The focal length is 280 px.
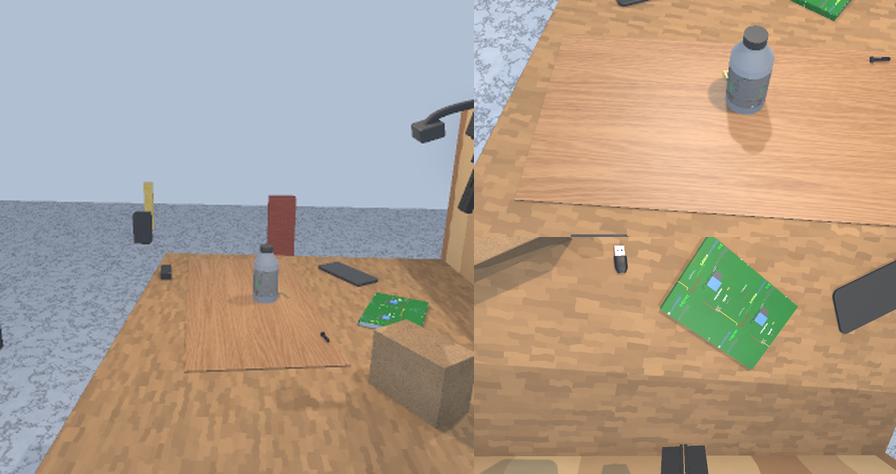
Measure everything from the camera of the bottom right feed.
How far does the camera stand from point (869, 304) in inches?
17.63

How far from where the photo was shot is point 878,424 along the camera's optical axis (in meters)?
0.546

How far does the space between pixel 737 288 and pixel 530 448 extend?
1.227ft

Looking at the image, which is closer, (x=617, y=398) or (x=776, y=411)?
(x=617, y=398)

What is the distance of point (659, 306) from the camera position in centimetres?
38.4

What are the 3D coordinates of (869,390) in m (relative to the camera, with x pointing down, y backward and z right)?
(0.065, -0.514, 0.339)

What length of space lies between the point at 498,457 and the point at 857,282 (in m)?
0.591

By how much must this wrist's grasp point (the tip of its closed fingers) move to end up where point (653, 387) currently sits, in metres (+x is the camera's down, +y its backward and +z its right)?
(-0.006, -0.265, -0.047)

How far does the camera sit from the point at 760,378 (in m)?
0.455

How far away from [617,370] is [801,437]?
35.4cm

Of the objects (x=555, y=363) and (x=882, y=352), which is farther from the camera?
(x=882, y=352)

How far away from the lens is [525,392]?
380 mm

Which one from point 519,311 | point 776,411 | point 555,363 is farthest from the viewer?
point 776,411

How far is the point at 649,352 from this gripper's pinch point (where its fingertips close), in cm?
26.0

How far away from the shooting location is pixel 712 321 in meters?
0.395

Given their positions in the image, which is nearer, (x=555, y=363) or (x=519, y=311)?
(x=519, y=311)

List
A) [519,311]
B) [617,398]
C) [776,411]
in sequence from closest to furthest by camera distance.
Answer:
[519,311] < [617,398] < [776,411]

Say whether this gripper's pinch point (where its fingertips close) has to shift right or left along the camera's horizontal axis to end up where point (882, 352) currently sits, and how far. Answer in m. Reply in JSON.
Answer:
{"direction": "right", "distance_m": 0.349}

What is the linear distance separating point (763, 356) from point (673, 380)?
0.149 m

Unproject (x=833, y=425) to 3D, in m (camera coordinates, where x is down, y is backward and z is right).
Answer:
(0.131, -0.521, 0.276)

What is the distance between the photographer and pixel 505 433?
39.1cm

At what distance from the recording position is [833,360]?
47.6 cm

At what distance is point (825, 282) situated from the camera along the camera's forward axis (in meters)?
0.429

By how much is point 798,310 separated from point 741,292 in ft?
0.345

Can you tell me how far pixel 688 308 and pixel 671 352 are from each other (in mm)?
68

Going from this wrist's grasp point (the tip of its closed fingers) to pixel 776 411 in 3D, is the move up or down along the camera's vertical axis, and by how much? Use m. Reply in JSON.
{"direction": "down", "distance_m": 0.043}

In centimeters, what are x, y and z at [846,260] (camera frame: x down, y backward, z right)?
(-14.6, -42.5, 24.6)
